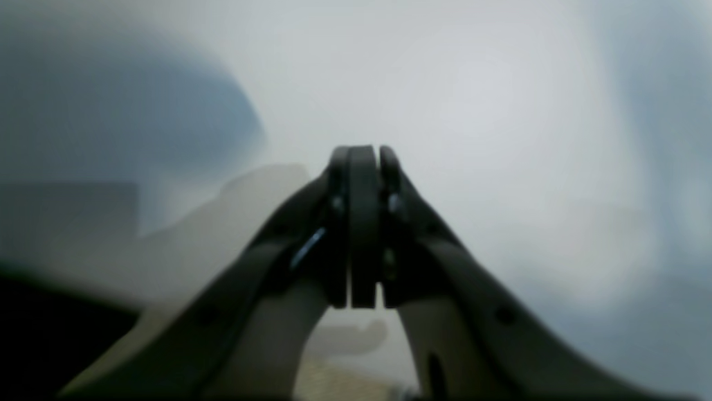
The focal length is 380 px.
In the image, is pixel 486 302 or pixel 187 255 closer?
pixel 486 302

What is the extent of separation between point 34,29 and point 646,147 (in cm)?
25.3

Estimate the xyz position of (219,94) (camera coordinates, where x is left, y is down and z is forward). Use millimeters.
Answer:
(55, -42, 150)

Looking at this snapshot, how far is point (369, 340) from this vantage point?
16.6 centimetres

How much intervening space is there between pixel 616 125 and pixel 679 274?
0.245 feet

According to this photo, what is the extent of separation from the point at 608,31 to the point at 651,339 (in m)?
0.139

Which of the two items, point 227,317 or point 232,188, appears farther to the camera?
point 232,188

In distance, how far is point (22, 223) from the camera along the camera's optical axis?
151 millimetres

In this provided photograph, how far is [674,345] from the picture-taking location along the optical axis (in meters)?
0.171

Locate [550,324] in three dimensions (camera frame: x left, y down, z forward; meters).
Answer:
(-0.087, 0.056, 0.168)

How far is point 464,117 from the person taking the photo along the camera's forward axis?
15.6cm

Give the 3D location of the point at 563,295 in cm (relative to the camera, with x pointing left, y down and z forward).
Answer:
(-9.2, 4.2, 16.6)

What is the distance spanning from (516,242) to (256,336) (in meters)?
0.130

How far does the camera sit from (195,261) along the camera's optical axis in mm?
158

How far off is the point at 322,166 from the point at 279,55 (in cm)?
4.7

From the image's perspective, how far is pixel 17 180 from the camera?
0.488ft

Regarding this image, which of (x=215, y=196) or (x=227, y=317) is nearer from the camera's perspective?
(x=227, y=317)

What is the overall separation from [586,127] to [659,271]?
0.244ft

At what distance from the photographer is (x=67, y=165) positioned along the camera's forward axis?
150 mm

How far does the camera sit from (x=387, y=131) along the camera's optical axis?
0.155m

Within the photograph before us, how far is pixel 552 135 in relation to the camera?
0.518 ft
